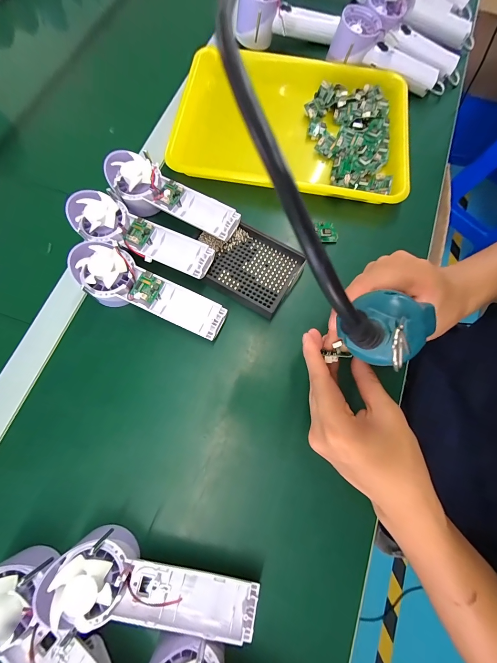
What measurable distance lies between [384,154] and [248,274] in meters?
0.277

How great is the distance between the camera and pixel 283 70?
42.0 centimetres

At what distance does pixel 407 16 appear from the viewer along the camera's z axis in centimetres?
42.4

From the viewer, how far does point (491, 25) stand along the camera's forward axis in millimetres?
814

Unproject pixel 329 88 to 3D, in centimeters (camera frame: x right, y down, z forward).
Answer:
(12.3, -36.8, 40.3)

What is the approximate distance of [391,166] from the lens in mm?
377

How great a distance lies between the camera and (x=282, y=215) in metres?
0.376

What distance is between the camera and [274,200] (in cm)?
37.7

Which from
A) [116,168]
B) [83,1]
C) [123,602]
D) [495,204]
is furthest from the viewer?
[495,204]

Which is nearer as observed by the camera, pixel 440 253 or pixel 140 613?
pixel 140 613

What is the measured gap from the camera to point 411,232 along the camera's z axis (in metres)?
0.381

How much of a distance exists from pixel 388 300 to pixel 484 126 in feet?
5.464

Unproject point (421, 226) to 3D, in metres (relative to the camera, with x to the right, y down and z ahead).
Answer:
(0.251, -0.152, 0.385)

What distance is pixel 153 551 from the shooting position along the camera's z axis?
26.5cm

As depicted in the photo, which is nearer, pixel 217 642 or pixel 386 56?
pixel 217 642

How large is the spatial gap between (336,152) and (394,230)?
14.1 cm

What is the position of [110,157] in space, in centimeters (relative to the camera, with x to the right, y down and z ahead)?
(-16.7, -21.1, 32.3)

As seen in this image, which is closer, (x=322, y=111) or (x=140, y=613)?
(x=140, y=613)

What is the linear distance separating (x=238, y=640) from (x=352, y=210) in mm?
487

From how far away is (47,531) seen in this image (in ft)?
0.867

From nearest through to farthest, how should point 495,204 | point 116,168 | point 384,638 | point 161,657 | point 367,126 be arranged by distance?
point 161,657 → point 116,168 → point 367,126 → point 384,638 → point 495,204

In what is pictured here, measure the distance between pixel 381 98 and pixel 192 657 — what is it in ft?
2.313

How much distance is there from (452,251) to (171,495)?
4.749 ft
